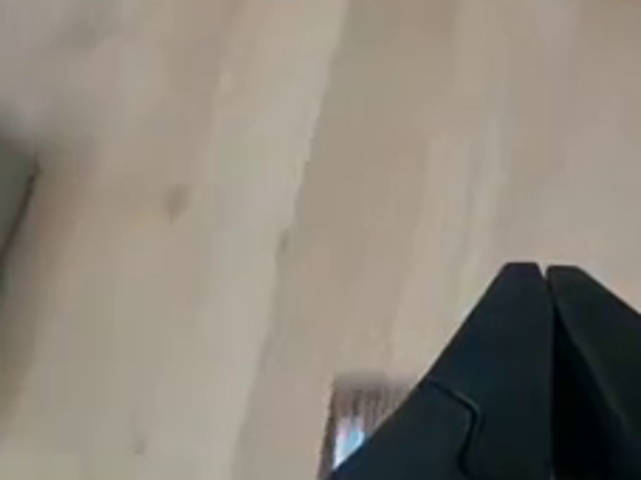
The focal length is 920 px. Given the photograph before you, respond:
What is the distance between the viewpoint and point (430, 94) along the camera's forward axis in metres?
0.340

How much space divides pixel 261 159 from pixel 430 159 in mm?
68

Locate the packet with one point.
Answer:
[365,416]

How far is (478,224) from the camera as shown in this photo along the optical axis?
31.9 cm

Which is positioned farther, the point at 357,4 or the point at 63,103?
the point at 63,103

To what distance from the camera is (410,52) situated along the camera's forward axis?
1.141 feet

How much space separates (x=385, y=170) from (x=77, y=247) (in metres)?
0.128

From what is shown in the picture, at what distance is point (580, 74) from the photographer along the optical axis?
320 mm

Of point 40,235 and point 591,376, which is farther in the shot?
point 40,235

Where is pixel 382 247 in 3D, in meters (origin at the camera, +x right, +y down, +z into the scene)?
(0.023, 0.002, 0.330)

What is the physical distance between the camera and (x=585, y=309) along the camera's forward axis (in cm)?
8.8

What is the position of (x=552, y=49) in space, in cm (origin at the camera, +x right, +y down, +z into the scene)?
(8.6, -7.0, 32.7)

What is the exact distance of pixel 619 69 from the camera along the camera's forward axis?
0.315 metres

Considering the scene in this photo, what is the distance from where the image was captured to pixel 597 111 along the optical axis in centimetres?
31.4

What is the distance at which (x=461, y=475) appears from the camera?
2.40 inches

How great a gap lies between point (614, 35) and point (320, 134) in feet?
0.382

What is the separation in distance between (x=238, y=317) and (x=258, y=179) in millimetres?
53

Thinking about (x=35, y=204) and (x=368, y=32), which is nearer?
(x=368, y=32)
